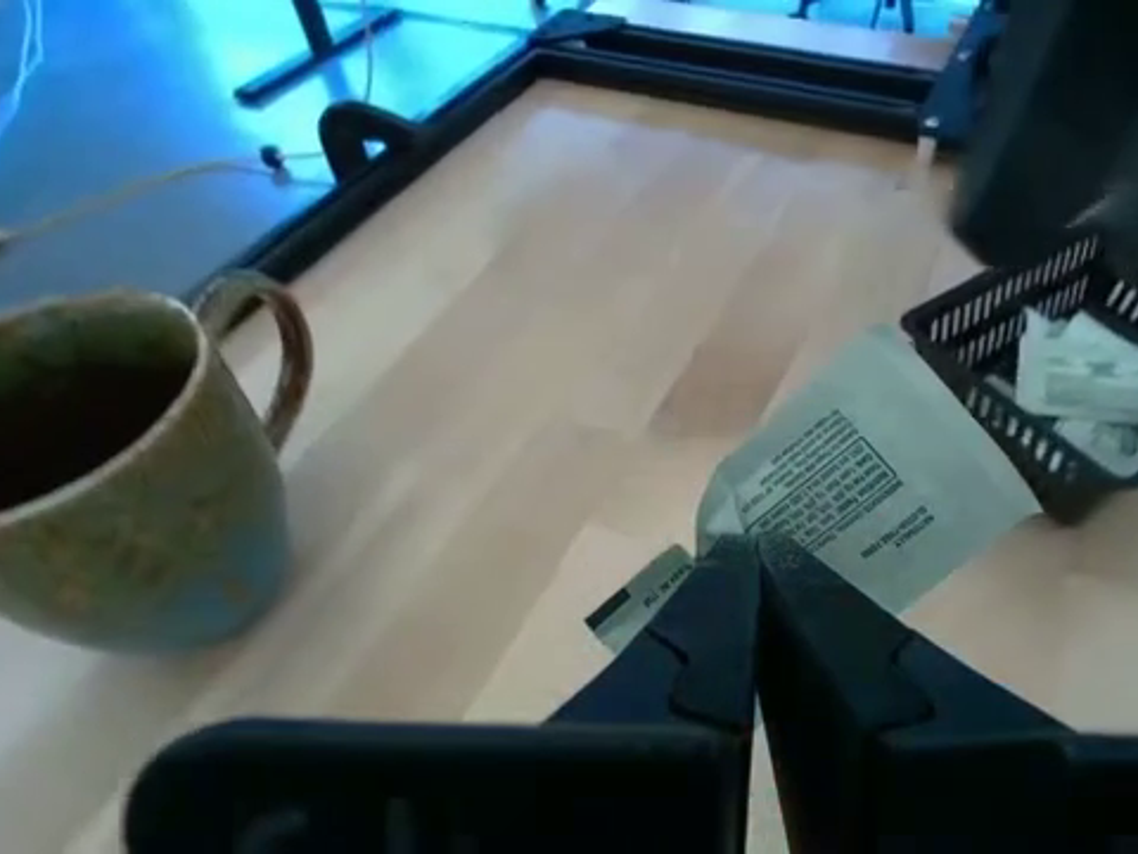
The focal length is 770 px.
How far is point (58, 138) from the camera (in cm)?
256.6
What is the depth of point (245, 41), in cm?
305.8
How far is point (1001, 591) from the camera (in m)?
0.299
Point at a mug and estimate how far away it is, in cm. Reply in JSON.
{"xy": [88, 494], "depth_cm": 20.8}
